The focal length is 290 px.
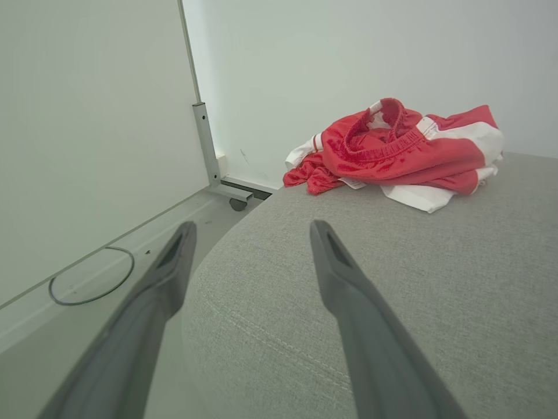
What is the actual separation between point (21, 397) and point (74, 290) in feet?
1.056

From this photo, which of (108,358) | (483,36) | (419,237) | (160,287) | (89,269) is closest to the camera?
(108,358)

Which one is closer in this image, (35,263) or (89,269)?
(35,263)

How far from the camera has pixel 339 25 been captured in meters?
0.714

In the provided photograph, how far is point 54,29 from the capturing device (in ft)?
1.857

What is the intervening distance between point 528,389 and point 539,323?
0.187 feet

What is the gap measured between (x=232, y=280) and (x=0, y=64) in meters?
0.657

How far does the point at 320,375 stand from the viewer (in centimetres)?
22.7

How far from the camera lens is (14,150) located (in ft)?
1.801

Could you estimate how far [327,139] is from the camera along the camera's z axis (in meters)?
0.414

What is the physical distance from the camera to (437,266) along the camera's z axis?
0.281 m

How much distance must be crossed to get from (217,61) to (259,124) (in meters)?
0.249

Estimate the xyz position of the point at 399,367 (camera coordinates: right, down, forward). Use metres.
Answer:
(0.026, 0.035, 0.062)

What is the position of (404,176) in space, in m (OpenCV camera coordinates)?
(0.152, -0.040, 0.362)

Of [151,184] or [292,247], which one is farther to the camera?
[151,184]

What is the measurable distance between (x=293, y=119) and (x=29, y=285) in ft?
2.814

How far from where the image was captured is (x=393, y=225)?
0.336 metres

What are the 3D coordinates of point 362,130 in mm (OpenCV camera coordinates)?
(127, -121, 451)

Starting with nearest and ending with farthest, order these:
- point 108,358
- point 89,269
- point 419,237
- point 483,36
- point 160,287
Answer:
point 108,358 < point 160,287 < point 419,237 < point 483,36 < point 89,269

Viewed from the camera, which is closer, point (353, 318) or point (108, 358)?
point (108, 358)

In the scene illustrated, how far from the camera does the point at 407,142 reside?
0.381m

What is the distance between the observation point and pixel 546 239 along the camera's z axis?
291mm

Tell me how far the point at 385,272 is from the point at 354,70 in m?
0.619
